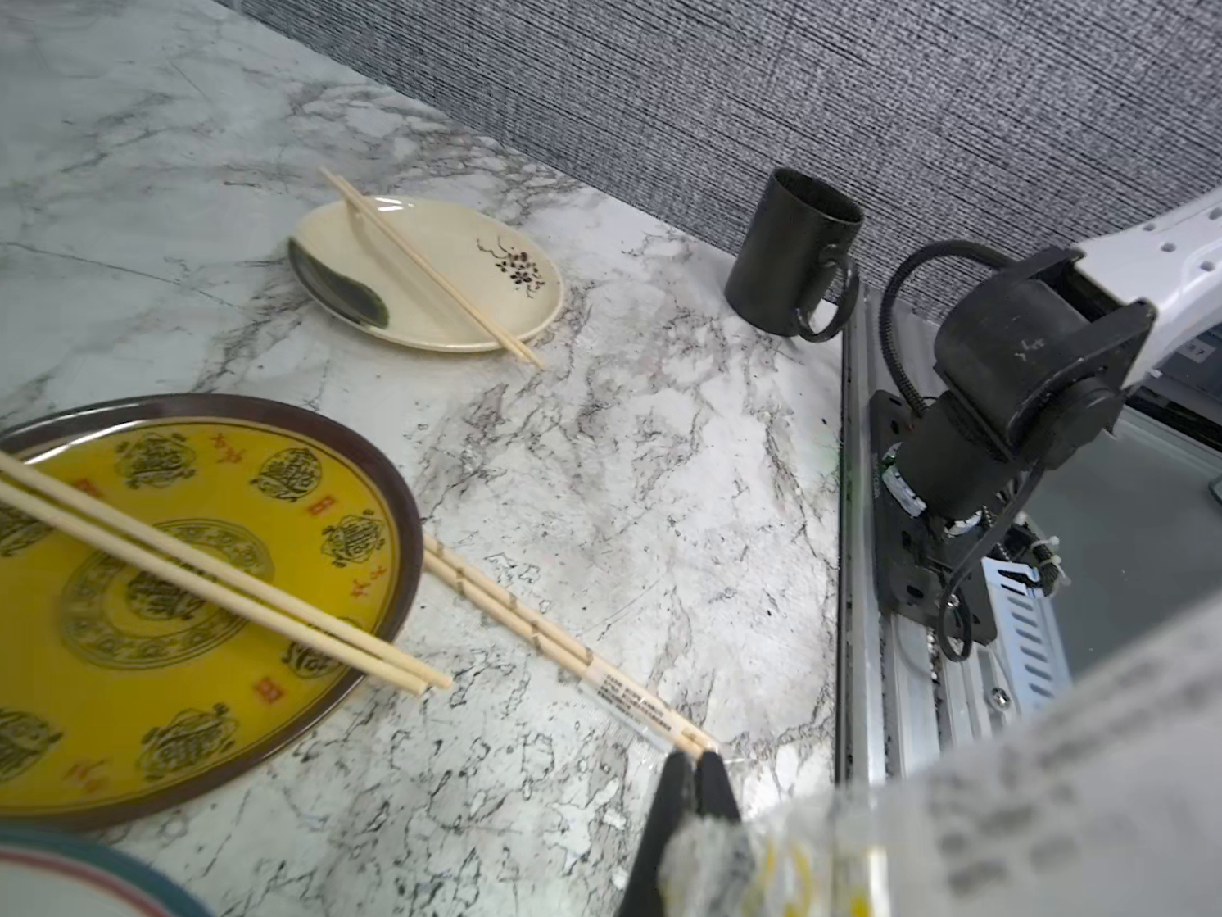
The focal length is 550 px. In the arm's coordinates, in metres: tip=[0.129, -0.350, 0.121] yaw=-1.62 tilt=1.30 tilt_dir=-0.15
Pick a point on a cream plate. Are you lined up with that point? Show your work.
Cream plate: pixel (355, 270)
Where the gripper would land, going straight down: (560, 911)
Gap right in the image ≈ -0.165 m
Gap up in the image ≈ 0.269 m
Image right, in the arm's axes = (cos(yaw), sin(yaw)) = (cos(-1.62), sin(-1.62)) = (-0.049, -0.999)
Image up, in the arm's axes = (-sin(yaw), cos(yaw)) = (0.999, -0.049)
Move = gap right * image right + gap up * image up = -0.165 * (-0.049, -0.999) + 0.269 * (0.999, -0.049) = (0.277, 0.152) m
New position = tip + move = (0.129, -0.350) + (0.277, 0.152) = (0.406, -0.198) m
Length of the move = sqrt(0.277^2 + 0.152^2) = 0.316 m
Lined up (within 0.02 m)? 0.316 >= 0.02, so no
